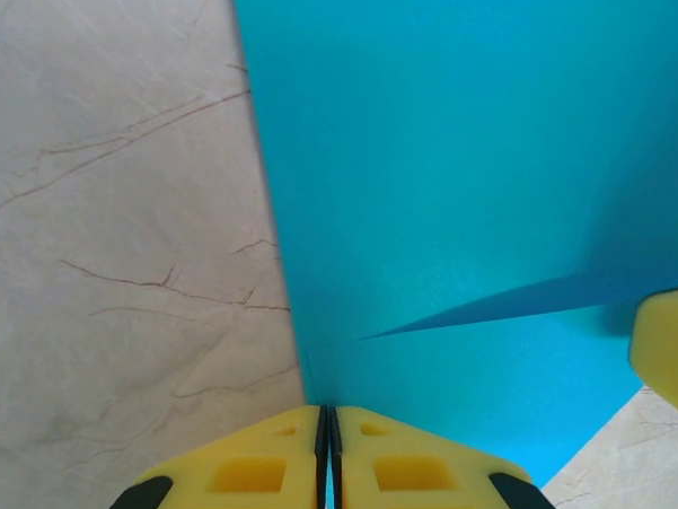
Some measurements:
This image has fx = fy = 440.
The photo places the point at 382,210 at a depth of 9cm.
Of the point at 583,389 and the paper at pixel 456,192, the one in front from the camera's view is the paper at pixel 456,192.
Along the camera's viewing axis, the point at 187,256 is 8cm out.
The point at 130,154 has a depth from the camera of 7cm.
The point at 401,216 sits 9cm from the camera.
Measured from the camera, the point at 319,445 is 7cm away.
